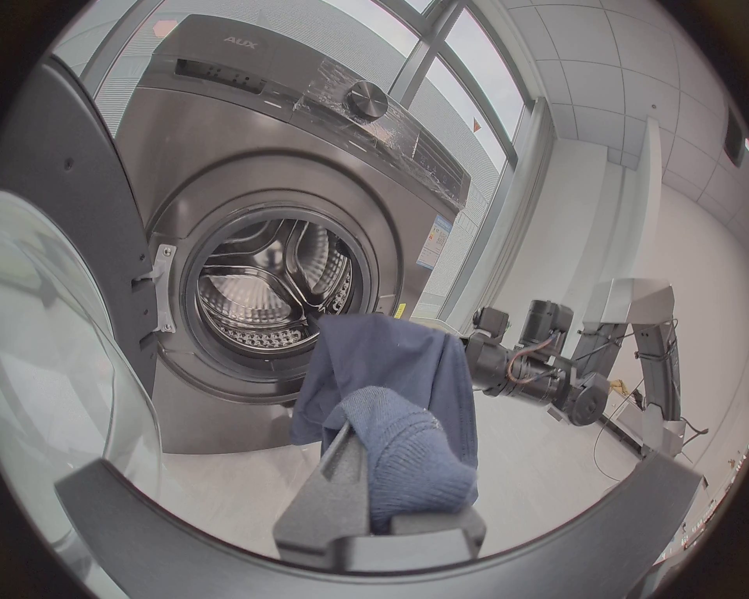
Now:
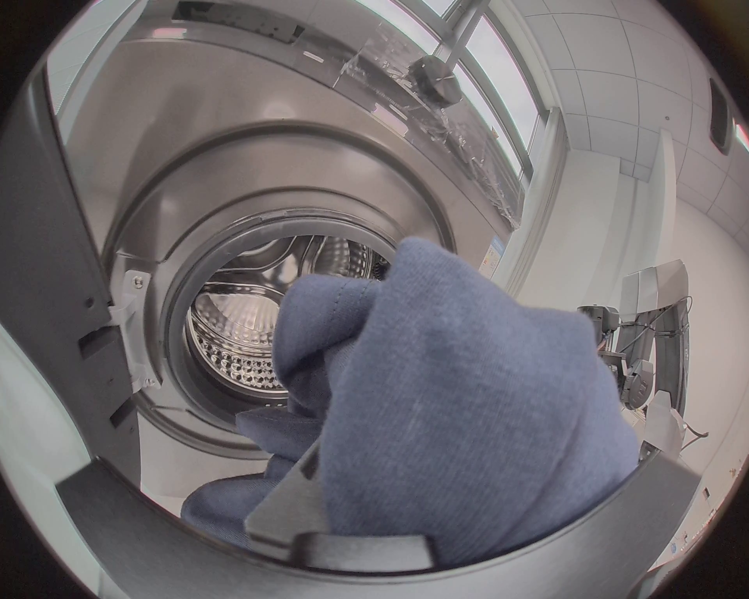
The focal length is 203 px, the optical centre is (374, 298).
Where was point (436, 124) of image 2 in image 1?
[366, 135]
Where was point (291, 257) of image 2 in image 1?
[277, 243]
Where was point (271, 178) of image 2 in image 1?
[254, 184]
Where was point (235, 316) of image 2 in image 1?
[231, 296]
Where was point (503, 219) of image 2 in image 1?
[443, 201]
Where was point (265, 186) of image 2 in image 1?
[250, 189]
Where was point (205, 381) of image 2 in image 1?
[210, 336]
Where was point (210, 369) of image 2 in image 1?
[214, 328]
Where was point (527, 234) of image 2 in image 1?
[511, 223]
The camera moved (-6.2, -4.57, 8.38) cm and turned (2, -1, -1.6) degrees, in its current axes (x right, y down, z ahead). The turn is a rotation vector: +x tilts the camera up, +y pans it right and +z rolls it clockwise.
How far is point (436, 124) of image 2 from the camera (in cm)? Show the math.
Same point in image 1: (366, 135)
Lens distortion: too large to triangulate
Depth ≈ 15.9 cm
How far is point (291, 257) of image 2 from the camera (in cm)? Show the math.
Same point in image 1: (277, 243)
Lens distortion: small
Without the rotation = (277, 243) rotated by (-2, 1, 1.6) degrees = (284, 248)
Disparity in y = 248 - 257 = -9 px, too small to triangulate
Depth ≈ 43.1 cm
